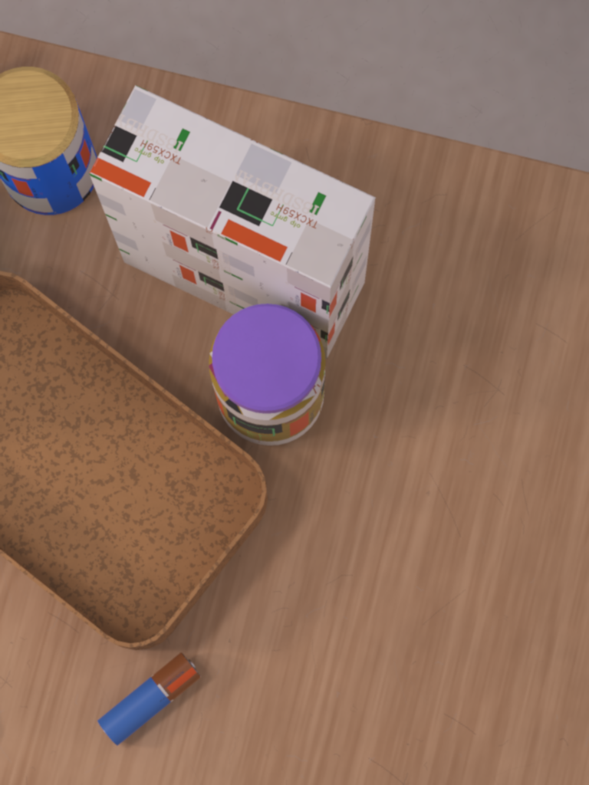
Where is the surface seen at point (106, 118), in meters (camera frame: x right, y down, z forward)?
(-0.130, -0.189, 1.325)

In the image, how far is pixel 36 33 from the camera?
2.15m

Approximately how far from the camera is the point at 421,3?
2151mm

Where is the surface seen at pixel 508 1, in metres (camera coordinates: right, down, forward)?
(0.240, -0.439, 2.151)

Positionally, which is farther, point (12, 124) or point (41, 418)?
point (41, 418)

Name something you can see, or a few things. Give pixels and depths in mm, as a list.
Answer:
- box [231, 215]: 1092 mm
- jar [268, 373]: 1159 mm

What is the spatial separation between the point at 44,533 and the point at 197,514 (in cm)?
10.2

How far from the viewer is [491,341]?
4.253 ft

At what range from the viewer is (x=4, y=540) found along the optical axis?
4.168 feet

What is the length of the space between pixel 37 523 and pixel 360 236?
316 mm

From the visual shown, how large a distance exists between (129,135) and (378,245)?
26.2cm

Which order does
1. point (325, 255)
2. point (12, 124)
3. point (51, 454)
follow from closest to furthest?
point (325, 255) → point (12, 124) → point (51, 454)

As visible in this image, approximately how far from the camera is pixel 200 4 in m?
2.15

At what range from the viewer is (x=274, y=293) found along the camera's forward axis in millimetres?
1170

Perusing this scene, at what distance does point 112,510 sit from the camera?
1273mm

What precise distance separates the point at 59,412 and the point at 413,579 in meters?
0.26

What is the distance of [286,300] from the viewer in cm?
117.6

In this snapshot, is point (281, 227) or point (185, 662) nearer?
point (281, 227)
